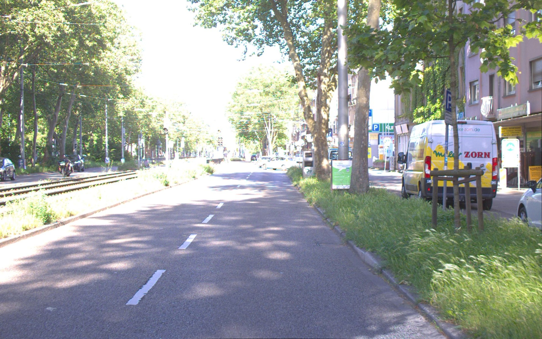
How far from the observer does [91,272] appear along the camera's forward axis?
12.1 m

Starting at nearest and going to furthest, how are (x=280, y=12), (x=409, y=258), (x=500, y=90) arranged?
(x=409, y=258), (x=280, y=12), (x=500, y=90)

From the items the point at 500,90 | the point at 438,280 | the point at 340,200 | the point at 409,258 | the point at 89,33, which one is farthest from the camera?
the point at 89,33

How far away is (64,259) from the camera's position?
540 inches

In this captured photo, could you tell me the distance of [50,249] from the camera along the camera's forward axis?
595 inches

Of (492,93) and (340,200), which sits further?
(492,93)

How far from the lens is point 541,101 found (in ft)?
144

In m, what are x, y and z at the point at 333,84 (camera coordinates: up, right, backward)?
(3.55, 2.79, -42.25)

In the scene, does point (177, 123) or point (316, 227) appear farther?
point (177, 123)

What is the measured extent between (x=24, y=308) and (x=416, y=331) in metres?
3.75

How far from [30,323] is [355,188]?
823 inches

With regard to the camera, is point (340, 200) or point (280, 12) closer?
point (340, 200)

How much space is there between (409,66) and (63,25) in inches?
2047

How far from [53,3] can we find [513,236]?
176 ft

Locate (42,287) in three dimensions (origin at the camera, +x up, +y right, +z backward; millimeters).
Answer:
(-1354, -2548, -10853)

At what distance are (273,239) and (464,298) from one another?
8959mm

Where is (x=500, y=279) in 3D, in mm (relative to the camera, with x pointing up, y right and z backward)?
(-967, 1984, -8315)

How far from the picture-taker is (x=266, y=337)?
7956mm

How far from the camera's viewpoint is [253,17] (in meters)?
41.5

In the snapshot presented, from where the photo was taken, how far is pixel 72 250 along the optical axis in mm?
14949

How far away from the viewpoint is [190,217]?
74.8 feet

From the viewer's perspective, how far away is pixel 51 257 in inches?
545

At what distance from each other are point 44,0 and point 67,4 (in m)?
2.31
